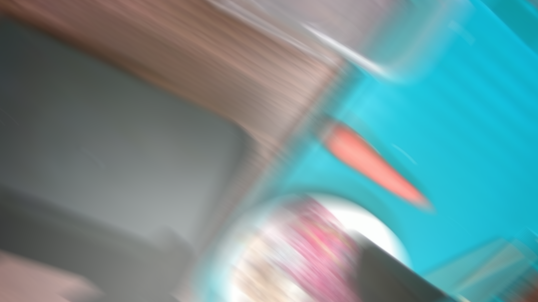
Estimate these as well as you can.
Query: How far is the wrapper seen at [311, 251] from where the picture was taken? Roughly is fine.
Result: 266 millimetres
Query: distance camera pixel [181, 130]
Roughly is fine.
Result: 249 millimetres
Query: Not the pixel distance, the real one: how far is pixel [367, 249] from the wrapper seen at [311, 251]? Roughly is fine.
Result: 196 millimetres
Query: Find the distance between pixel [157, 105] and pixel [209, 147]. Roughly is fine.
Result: 58 millimetres
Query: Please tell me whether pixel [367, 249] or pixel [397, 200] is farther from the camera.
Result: Pixel [397, 200]
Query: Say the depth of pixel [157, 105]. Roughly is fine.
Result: 242 millimetres
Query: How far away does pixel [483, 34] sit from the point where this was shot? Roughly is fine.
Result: 240 millimetres
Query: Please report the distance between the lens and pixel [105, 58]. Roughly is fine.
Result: 231 millimetres
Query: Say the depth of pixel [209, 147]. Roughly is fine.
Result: 254 millimetres
